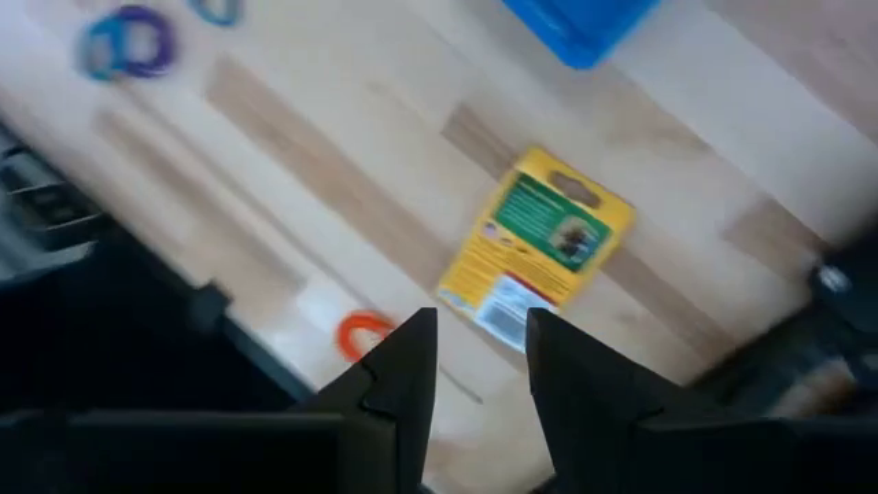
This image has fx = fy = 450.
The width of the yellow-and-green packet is 0.075 m.
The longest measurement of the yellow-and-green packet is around 0.114 m.
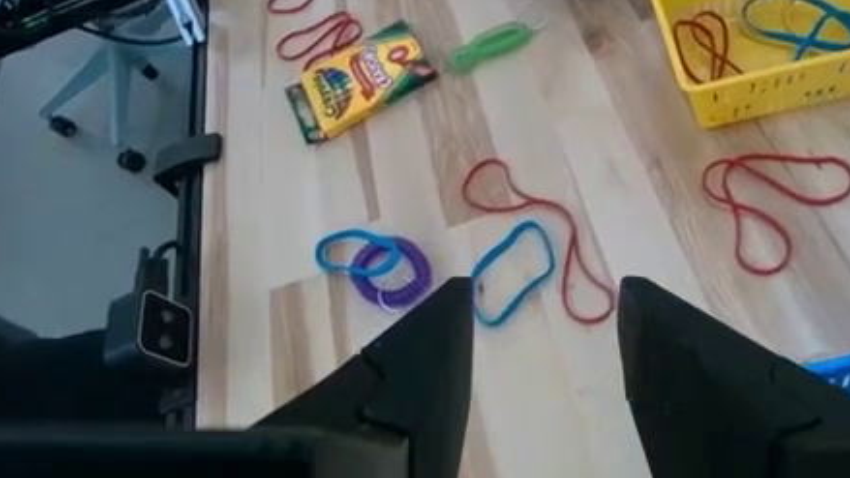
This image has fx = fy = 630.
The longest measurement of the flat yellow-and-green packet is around 0.114 m.
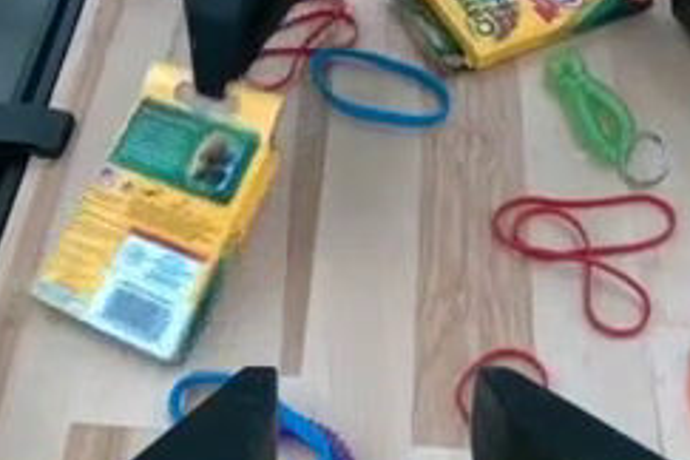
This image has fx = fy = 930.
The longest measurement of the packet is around 0.105 m.
